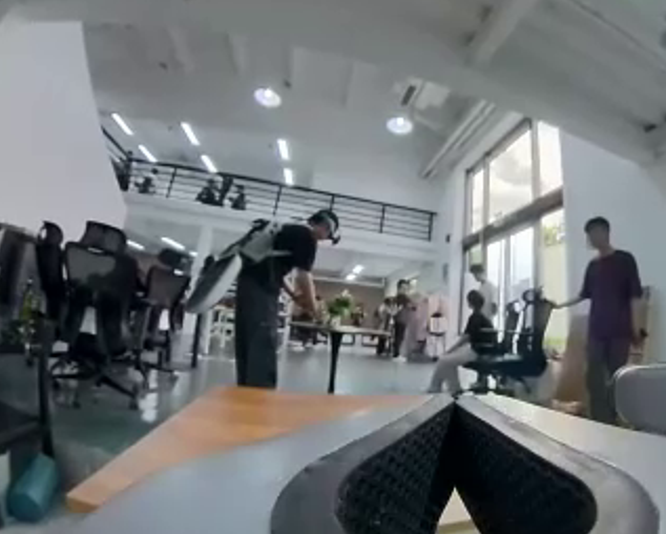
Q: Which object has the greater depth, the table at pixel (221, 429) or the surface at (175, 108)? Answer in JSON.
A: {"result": "surface at (175, 108)"}
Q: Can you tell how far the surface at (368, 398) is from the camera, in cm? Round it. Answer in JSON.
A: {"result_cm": 138}
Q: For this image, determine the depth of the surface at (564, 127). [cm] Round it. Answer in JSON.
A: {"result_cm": 185}
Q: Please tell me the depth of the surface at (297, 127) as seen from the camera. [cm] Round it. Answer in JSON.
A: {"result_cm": 713}
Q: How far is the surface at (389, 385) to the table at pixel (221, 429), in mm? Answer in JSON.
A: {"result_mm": 3243}
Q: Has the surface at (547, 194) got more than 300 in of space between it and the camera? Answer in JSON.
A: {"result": false}
